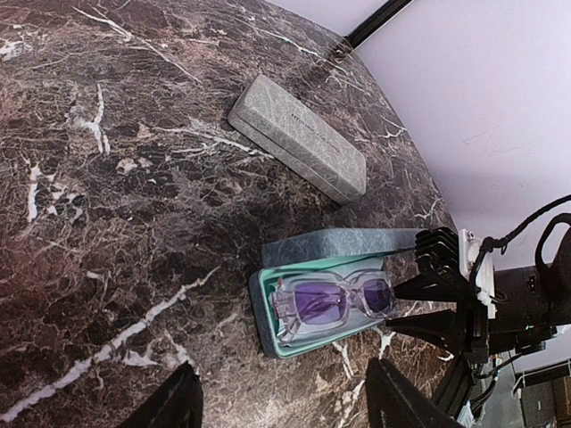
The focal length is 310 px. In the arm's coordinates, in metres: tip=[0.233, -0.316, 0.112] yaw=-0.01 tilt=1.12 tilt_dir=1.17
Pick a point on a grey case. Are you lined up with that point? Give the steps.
Grey case: at (268, 115)
Where the gripper would land if lowered straight down: (180, 377)
Gap right in the picture: about 0.035 m
Gap up in the picture: about 0.214 m
Picture right, in the arm's axes = (cos(yaw), sin(yaw)) = (cos(-0.01), sin(-0.01)) = (1.000, -0.010)
Picture up, in the arm's axes = (-sin(yaw), cos(yaw)) = (0.010, 1.000)
Move = gap right * picture right + gap up * picture up = 0.035 * (1.000, -0.010) + 0.214 * (0.010, 1.000) = (0.037, 0.214) m
New position = tip + move = (0.233, -0.316) + (0.037, 0.214) = (0.270, -0.102) m
Distance to move = sqrt(0.037^2 + 0.214^2) = 0.217 m
Lined up (within 0.02 m)? 0.217 >= 0.02, so no
